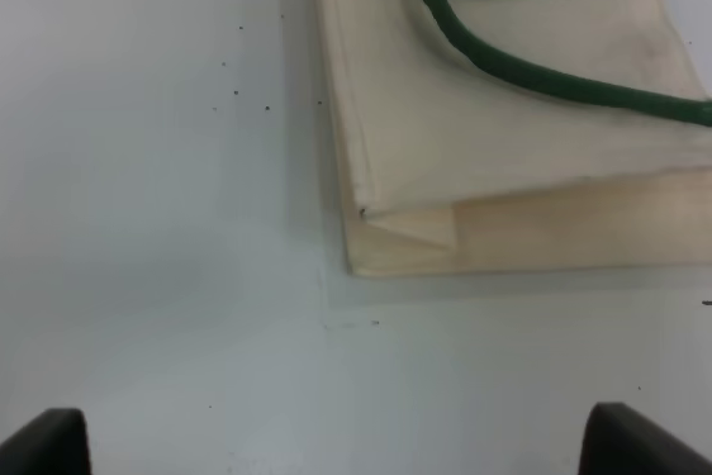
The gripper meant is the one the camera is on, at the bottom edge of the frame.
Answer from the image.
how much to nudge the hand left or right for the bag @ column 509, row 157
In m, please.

right 0.102

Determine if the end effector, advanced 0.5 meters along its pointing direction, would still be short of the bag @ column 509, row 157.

No.

